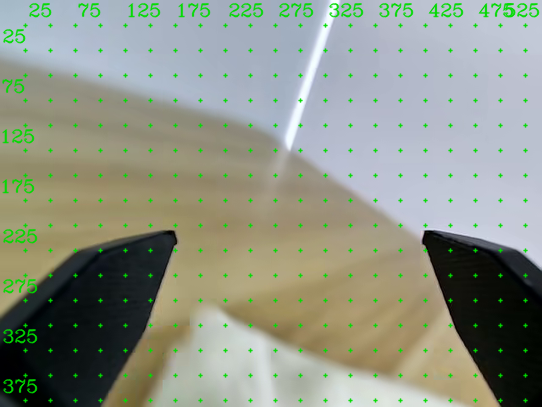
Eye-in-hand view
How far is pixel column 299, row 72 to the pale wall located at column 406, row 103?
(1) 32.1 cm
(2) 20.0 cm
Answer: (1)
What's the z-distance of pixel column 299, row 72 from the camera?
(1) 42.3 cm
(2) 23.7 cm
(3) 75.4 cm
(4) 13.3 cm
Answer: (3)
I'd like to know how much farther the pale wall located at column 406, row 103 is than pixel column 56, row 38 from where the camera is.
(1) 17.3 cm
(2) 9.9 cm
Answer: (1)
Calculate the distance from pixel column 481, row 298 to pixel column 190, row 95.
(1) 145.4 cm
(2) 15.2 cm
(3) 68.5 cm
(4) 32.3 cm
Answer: (3)
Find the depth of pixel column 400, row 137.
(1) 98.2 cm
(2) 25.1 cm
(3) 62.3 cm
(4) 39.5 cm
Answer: (3)
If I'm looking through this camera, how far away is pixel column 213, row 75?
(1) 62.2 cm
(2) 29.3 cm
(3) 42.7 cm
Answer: (1)
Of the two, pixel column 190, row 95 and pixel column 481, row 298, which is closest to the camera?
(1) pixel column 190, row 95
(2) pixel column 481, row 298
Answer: (2)
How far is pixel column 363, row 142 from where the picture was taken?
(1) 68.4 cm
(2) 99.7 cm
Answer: (1)
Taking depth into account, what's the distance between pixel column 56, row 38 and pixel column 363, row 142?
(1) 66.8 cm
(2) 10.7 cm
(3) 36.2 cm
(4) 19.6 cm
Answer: (1)
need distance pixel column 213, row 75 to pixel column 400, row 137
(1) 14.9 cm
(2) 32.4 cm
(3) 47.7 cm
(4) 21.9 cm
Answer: (3)
